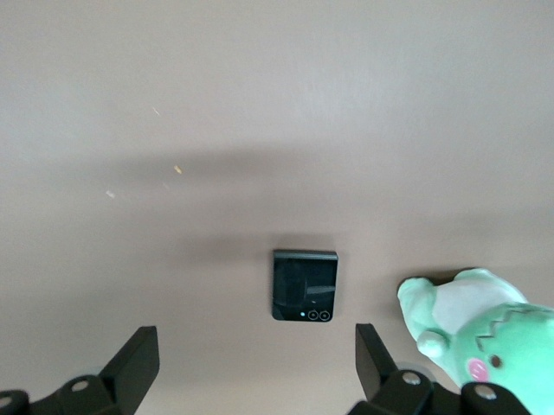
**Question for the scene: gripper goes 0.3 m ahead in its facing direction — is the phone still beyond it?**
no

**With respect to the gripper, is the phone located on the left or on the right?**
Hmm, right.

